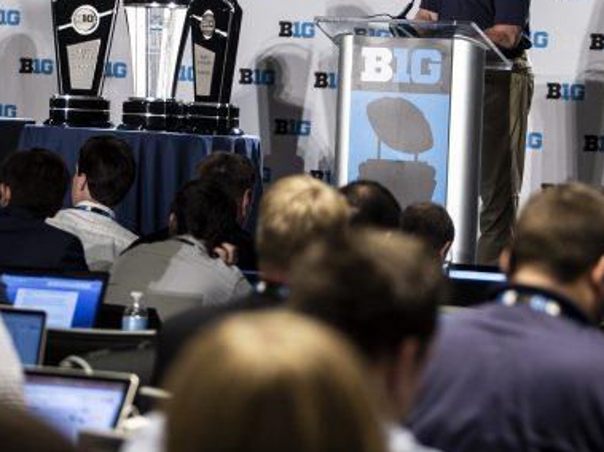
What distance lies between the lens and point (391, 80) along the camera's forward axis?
1687cm

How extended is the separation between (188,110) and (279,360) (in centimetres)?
1520

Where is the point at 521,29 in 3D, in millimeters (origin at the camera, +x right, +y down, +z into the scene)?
(1098, -982, 18967)

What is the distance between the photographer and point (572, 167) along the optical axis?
842 inches

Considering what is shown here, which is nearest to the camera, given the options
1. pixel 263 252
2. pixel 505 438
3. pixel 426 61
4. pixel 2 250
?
pixel 505 438

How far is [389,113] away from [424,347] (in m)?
11.7

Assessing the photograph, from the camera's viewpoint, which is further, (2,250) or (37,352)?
(2,250)

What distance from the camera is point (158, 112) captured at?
18583mm

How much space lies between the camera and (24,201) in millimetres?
13686

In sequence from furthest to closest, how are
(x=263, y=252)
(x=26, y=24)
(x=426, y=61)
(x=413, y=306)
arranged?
(x=26, y=24) → (x=426, y=61) → (x=263, y=252) → (x=413, y=306)

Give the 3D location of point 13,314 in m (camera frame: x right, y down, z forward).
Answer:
(-0.67, 0.21, 8.86)

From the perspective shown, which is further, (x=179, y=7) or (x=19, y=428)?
(x=179, y=7)

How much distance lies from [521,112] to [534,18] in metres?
1.68

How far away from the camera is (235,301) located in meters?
8.65

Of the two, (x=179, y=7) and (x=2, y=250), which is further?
(x=179, y=7)

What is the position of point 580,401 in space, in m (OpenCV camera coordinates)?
(0.48, 0.31, 6.59)

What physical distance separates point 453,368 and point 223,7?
1318cm

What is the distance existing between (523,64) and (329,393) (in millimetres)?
15977

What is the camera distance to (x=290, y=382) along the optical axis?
345cm

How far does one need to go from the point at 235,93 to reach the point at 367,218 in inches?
440

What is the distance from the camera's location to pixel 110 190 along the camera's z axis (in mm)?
15430

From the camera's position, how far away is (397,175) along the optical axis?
55.2 ft

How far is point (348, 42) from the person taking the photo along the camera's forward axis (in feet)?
55.7
